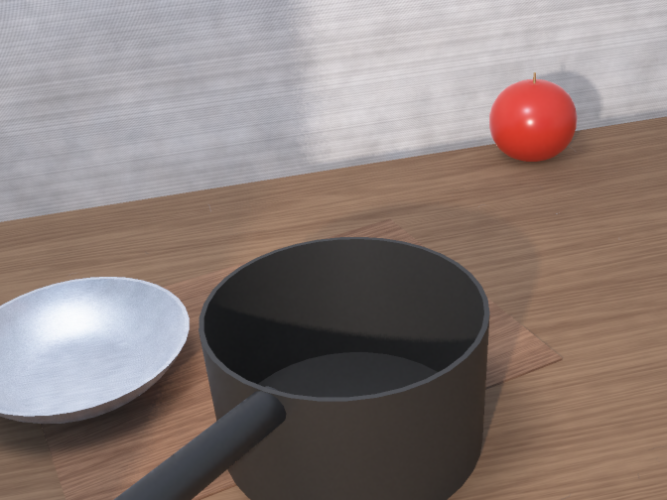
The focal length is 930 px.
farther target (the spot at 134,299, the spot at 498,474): The spot at 134,299
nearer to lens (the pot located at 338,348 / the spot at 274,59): The pot located at 338,348
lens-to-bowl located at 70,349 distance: 0.69 meters
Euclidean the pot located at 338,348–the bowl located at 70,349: 0.20 meters
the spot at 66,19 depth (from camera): 1.03 meters
